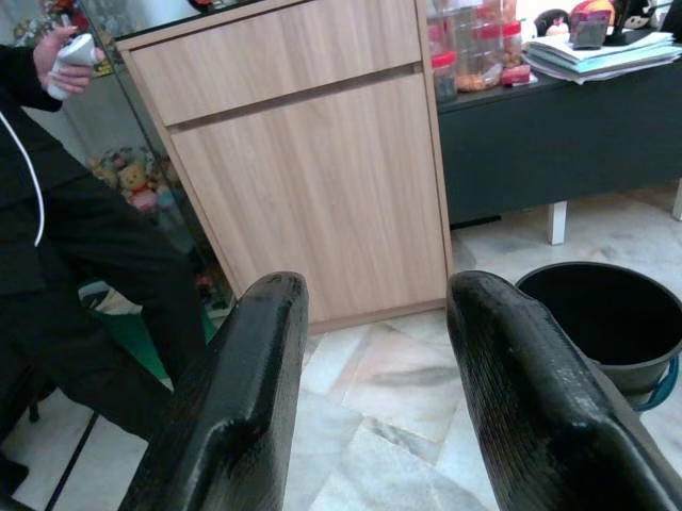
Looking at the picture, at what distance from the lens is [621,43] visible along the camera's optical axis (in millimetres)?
965

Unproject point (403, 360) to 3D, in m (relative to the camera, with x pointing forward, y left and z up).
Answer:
(1.103, -0.150, -0.273)

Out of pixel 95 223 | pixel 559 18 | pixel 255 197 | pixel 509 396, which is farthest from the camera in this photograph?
pixel 559 18

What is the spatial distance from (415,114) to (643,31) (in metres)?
0.595

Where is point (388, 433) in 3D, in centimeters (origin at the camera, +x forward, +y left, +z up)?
(94.8, -9.7, -39.7)

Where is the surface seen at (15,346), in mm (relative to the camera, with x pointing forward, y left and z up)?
(667, 509, -144)

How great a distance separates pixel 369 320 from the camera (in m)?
1.204

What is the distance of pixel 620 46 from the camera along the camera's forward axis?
95.4 centimetres

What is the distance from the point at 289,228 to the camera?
1.014 metres

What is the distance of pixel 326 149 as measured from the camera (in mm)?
918

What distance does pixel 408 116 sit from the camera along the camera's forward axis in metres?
0.885

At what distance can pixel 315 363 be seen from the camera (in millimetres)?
1155

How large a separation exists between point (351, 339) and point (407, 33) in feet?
2.512

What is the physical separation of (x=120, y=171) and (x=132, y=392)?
0.729m

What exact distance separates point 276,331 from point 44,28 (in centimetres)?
137.1

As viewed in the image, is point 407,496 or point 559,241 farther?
point 559,241

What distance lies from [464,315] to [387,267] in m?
0.994

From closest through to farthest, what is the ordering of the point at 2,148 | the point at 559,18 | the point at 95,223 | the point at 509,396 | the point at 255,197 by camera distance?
the point at 509,396
the point at 2,148
the point at 95,223
the point at 255,197
the point at 559,18

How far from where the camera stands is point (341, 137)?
906mm

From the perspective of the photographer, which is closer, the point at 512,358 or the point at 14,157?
the point at 512,358

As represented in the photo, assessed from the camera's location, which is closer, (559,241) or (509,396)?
(509,396)

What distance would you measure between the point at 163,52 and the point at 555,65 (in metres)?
0.875

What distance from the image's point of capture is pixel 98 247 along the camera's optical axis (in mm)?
791
